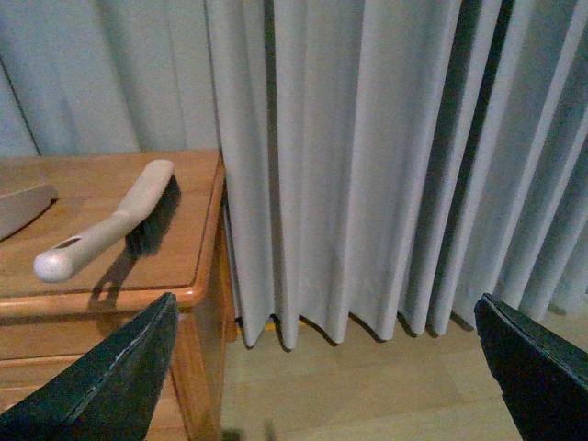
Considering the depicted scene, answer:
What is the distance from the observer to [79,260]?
0.939 ft

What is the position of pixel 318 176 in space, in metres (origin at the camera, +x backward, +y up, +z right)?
(-0.758, 0.099, 0.050)

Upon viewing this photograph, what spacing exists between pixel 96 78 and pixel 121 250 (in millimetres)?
366

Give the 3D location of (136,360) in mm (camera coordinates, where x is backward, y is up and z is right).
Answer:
(-79, -29, -34)

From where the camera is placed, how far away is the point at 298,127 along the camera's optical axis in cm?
64.8

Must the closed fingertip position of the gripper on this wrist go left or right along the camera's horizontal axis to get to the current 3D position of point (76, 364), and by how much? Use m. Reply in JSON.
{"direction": "left", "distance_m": 0.051}

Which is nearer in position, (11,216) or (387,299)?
(11,216)

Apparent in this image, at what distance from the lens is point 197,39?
0.616 meters

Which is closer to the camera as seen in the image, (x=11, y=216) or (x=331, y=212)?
(x=11, y=216)

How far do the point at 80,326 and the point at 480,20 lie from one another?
70.1 centimetres

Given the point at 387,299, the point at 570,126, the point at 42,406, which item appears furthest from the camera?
the point at 387,299

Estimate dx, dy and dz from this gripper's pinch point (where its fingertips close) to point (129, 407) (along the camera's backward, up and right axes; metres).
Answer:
(0.023, -0.017, -0.043)

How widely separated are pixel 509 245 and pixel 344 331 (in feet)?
1.530

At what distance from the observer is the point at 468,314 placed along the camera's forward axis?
3.253ft

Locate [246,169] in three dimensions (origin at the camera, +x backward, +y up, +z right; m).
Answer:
(-0.694, 0.105, -0.090)

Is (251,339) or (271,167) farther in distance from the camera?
(251,339)

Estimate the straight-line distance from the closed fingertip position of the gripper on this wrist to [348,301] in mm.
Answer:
820

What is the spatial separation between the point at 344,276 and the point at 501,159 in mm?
414

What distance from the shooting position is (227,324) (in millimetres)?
915

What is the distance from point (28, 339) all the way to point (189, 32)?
0.510m

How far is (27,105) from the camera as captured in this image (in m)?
0.638

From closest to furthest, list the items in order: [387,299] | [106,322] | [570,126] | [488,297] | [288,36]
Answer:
[488,297] < [106,322] < [288,36] < [570,126] < [387,299]

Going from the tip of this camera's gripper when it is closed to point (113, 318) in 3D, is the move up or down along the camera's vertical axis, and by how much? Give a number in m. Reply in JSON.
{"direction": "down", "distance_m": 0.075}

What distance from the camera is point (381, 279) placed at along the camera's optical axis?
0.878 meters

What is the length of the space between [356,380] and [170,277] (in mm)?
647

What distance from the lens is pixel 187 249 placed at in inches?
16.86

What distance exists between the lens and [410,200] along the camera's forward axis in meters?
0.724
